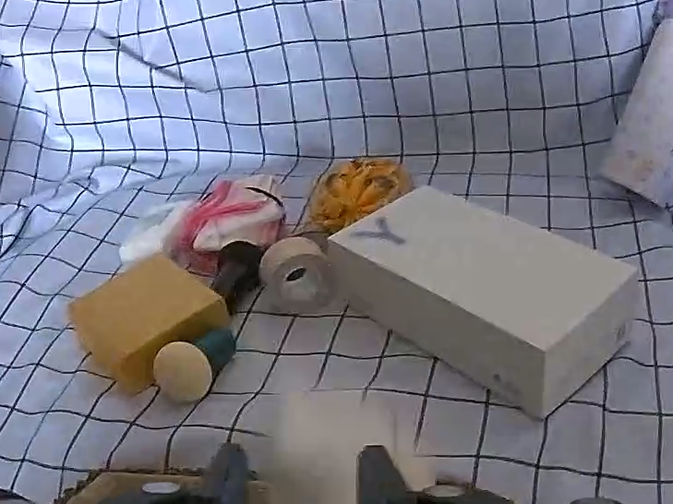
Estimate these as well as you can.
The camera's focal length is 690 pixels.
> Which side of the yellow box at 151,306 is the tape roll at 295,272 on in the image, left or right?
right
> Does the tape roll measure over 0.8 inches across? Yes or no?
yes
